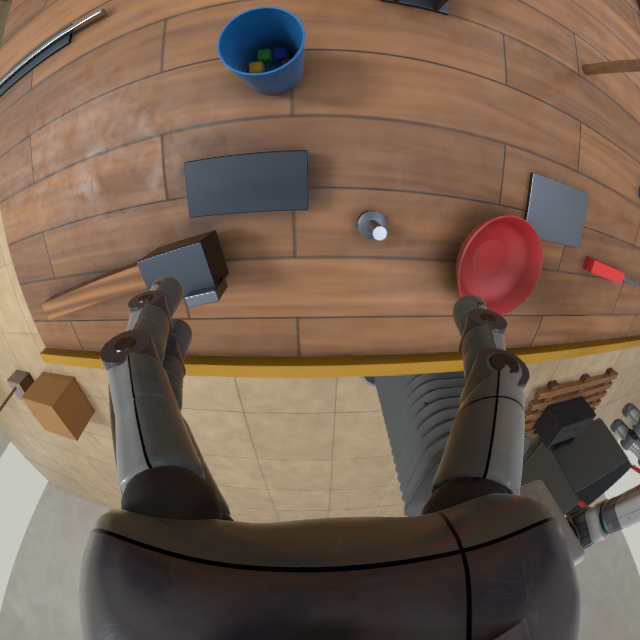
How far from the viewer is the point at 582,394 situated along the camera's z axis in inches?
70.58

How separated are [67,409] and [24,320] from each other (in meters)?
0.79

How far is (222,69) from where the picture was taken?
0.743 feet

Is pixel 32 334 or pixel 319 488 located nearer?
pixel 32 334

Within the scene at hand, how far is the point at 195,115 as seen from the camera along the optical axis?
10.04 inches

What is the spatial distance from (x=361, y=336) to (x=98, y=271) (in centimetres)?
43.7

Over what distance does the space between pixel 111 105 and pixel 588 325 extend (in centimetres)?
95.7

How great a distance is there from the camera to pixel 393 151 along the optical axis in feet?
0.95

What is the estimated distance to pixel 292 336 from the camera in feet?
1.38

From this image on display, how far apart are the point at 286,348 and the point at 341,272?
0.483 ft

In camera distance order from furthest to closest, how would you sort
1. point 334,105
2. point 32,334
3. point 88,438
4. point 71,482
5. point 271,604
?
point 71,482 > point 88,438 > point 32,334 > point 334,105 > point 271,604

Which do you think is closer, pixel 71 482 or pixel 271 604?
pixel 271 604

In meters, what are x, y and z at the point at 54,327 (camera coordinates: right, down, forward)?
(-0.551, 0.016, 0.401)

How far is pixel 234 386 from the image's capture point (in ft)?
5.33

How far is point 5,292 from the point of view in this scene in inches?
47.35

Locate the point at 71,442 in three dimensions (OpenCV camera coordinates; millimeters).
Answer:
(-2931, 1445, 2181)

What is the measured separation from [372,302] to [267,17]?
1.222 feet

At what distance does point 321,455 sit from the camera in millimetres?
2027

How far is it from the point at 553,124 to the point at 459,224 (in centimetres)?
24.5

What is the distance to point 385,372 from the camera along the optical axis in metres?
0.43

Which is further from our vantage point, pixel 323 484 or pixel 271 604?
pixel 323 484

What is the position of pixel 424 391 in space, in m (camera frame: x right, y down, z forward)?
(0.295, 0.202, 0.742)

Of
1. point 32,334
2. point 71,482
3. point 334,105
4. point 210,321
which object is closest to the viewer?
point 334,105
